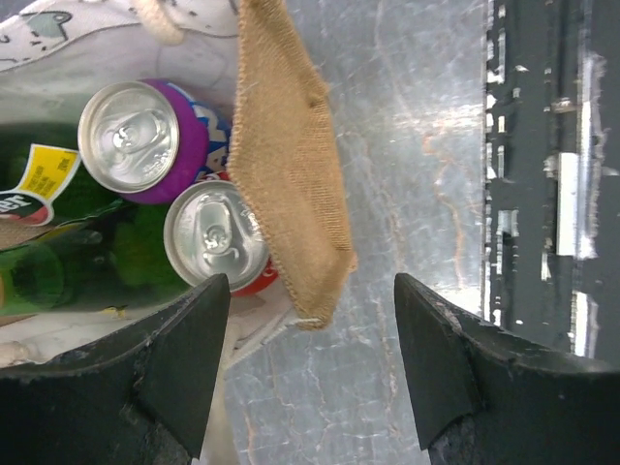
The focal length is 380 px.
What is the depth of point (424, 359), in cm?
10.7
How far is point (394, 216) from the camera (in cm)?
27.7
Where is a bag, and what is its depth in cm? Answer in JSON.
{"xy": [52, 50], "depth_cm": 16.7}
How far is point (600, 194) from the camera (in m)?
0.250
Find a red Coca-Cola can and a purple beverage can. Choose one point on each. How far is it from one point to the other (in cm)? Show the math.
Red Coca-Cola can: pixel (211, 232), depth ≈ 17.8 cm
Purple beverage can: pixel (149, 139), depth ≈ 18.1 cm
Difference across the image ≈ 5.4 cm
Depth difference = 18.1 - 17.8 = 0.3 cm
Total distance = √(difference across the image² + depth difference²) = √(5.4² + 0.3²) = 5.4 cm
